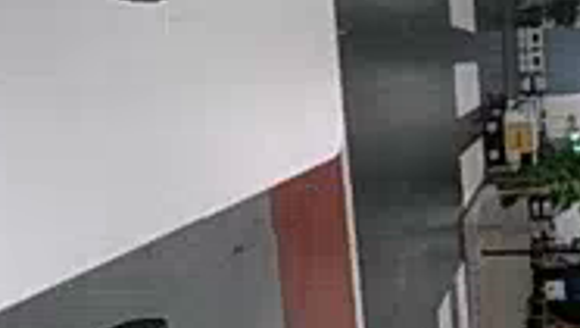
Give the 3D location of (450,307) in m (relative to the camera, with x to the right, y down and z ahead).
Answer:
(1.393, 1.247, 5.735)

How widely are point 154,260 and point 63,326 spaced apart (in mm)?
373

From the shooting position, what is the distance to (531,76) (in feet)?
42.586

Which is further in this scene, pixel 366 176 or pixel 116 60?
pixel 366 176

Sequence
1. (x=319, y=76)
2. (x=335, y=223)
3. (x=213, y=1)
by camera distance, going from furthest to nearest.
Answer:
(x=335, y=223), (x=319, y=76), (x=213, y=1)

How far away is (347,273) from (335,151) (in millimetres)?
2685

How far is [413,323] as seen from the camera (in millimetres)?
4432

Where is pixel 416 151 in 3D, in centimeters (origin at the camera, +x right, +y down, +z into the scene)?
(92.2, -9.0, 484.4)

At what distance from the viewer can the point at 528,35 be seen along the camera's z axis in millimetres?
12904

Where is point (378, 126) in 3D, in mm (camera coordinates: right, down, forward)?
(527, -218, 3934)

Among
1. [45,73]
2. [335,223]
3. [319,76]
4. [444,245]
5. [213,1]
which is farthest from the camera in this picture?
[444,245]

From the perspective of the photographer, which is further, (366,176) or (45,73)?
(366,176)

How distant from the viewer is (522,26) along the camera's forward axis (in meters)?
12.937

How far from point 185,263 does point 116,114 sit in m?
1.705

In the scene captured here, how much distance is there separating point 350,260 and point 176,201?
2.975 metres

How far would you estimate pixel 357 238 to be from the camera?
347.5 centimetres

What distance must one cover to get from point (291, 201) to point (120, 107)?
2376 millimetres

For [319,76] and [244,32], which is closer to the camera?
[244,32]

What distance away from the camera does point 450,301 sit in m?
5.751

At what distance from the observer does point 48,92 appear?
370mm

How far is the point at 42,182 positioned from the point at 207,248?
72.61 inches

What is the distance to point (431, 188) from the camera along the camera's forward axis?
5250 mm

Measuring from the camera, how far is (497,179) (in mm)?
8493
